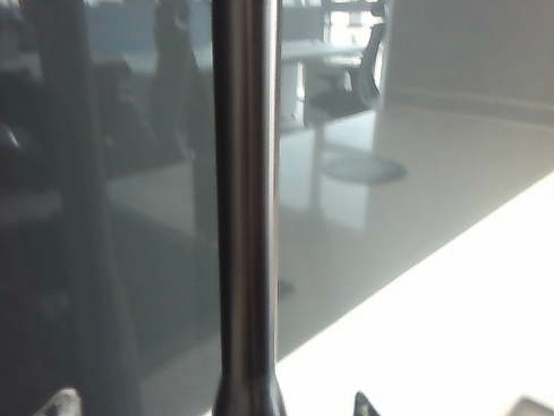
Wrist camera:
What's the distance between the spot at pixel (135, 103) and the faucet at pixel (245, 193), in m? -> about 0.085 metres
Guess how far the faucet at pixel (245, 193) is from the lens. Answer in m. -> about 0.192 metres
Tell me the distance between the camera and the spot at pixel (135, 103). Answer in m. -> about 0.240 metres
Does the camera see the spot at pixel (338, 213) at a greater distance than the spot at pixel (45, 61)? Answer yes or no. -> yes
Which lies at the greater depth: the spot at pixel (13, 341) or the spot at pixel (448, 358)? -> the spot at pixel (448, 358)
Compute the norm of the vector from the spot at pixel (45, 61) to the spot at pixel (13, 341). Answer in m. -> about 0.122 metres
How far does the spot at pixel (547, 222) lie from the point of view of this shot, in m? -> about 0.730 metres
